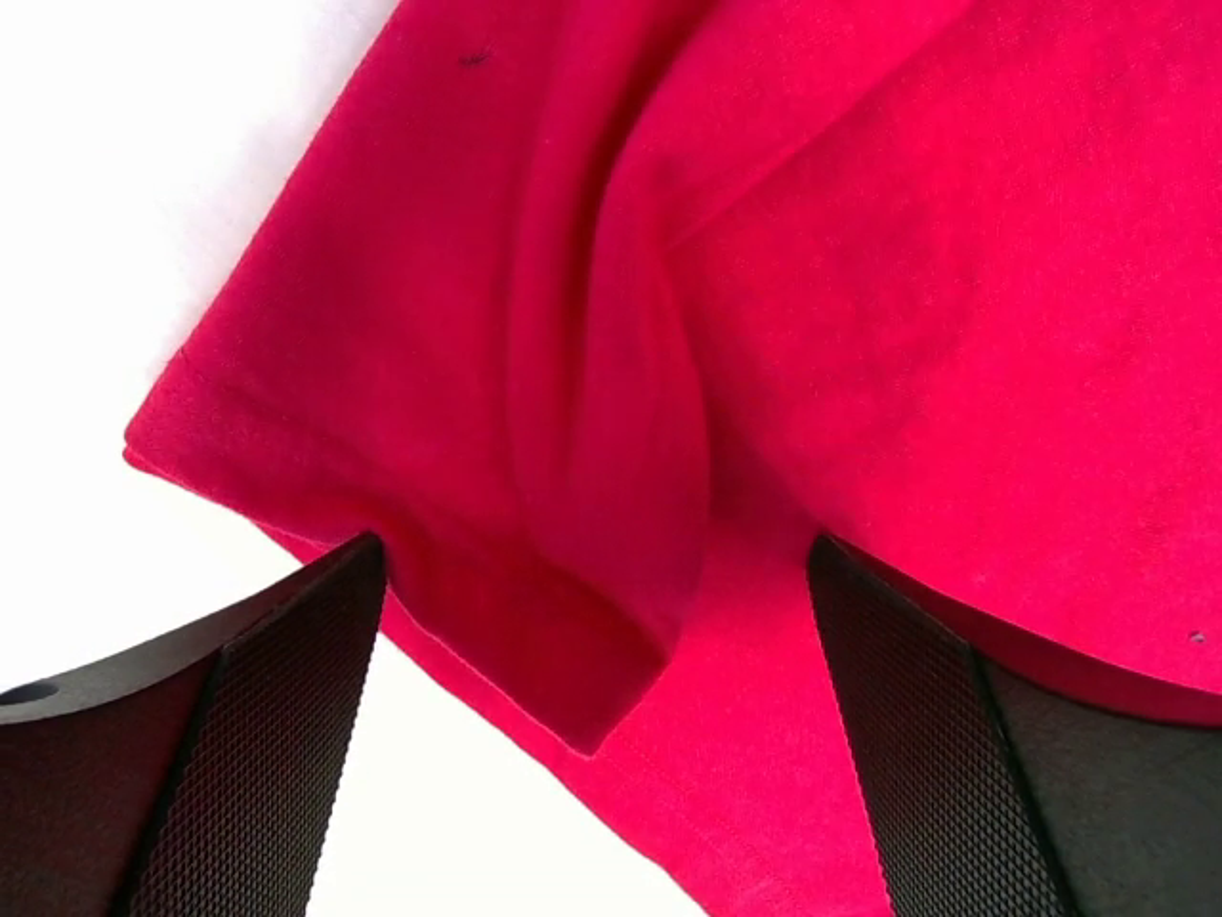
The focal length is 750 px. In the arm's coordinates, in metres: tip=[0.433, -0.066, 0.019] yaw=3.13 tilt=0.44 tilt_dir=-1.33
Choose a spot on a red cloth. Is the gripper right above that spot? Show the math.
Red cloth: at (631, 295)
Spot straight below the gripper: (596, 554)
Offset right in the picture ≈ 0.006 m
Offset up in the picture ≈ 0.053 m
Picture right, in the arm's axes = (cos(yaw), sin(yaw)) = (cos(3.13), sin(3.13)) = (-1.000, 0.012)
Picture up, in the arm's axes = (-sin(yaw), cos(yaw)) = (-0.012, -1.000)
Move = offset right × picture right + offset up × picture up = 0.006 × (-1.000, 0.012) + 0.053 × (-0.012, -1.000) = (-0.007, -0.053) m
Target = tip + move = (0.433, -0.066) + (-0.007, -0.053) = (0.426, -0.119) m
Distance to move = √((-0.007)² + (-0.053)²) = 0.053 m
Lined up (within 0.02 m)? 0.053 ≥ 0.02, so no
